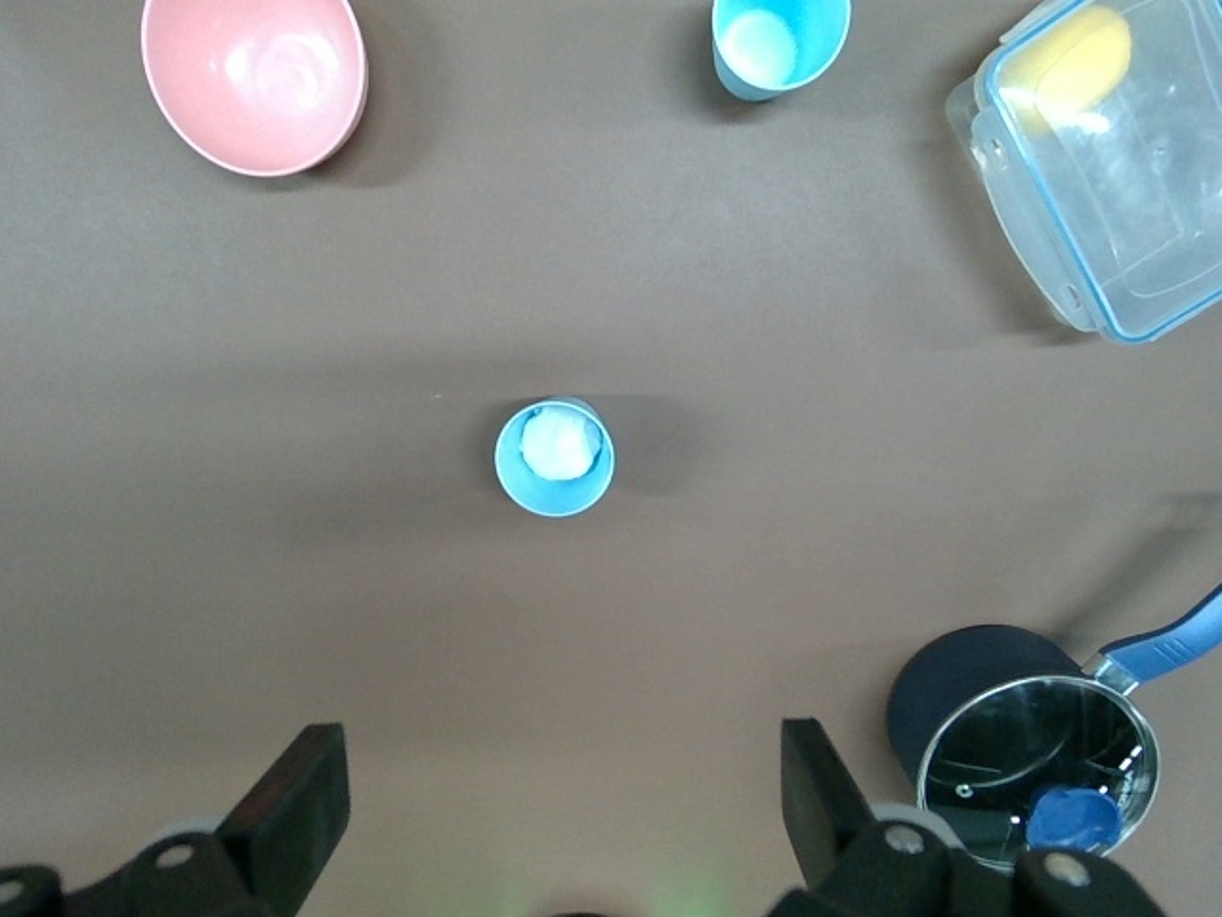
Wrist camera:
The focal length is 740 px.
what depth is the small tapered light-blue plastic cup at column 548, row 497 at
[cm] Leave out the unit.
55
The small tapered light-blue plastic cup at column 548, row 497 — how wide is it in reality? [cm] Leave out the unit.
9
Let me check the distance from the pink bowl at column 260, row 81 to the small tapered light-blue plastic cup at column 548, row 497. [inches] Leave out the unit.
14
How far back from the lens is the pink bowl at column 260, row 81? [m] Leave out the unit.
0.49
